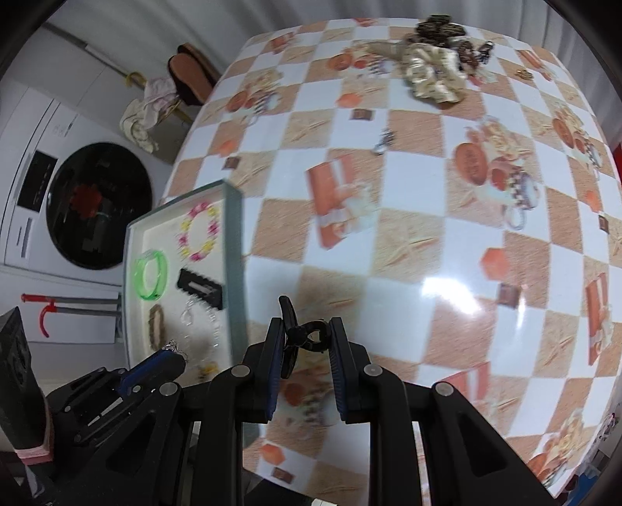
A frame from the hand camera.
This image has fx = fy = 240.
Looking through the camera, the spot at 273,221 is about 25 centimeters away.
The distance between the lens and the spot at 380,358 is 19 centimeters.
In camera coordinates, the spot at 392,305 has a depth of 20 centimeters.
The spot at 138,195 has a depth from the camera of 79 centimeters.
The depth of the spot at 325,228 is 23 centimeters.
Relative to the camera, the spot at 404,269 sits at a depth of 20 centimeters.
